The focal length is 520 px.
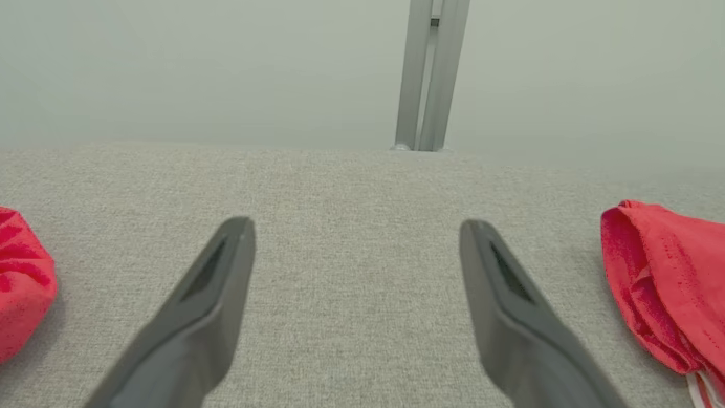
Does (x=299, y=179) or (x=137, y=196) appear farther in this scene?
(x=299, y=179)

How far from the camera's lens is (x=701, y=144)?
858 millimetres

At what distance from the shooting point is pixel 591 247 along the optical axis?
35.1 centimetres

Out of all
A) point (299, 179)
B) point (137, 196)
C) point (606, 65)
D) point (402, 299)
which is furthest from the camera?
point (606, 65)

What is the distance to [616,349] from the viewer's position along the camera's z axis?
0.27m

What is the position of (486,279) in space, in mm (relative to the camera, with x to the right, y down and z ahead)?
(23, 14, 94)

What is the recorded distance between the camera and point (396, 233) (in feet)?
1.14

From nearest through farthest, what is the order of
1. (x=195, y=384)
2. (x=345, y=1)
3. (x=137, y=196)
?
1. (x=195, y=384)
2. (x=137, y=196)
3. (x=345, y=1)

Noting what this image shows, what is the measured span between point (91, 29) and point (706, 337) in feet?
2.56

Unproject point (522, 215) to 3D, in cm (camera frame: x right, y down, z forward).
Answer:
(11.8, 0.8, 38.1)

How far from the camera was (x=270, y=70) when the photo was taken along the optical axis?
754mm

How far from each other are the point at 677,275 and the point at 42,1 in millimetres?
797

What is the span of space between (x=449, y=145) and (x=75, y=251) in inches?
24.25

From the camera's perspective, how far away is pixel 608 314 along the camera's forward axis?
0.965ft

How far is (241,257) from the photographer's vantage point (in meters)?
0.09

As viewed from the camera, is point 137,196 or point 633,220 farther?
point 137,196

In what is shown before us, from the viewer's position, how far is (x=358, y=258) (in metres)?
0.32

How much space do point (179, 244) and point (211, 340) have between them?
259 millimetres

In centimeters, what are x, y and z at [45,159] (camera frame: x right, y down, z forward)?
(-27.1, -3.8, 42.4)

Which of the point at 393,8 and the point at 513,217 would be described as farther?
the point at 393,8

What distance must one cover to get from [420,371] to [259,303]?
0.310 feet

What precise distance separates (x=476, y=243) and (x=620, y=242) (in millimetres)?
251

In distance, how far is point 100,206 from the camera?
35.7 cm
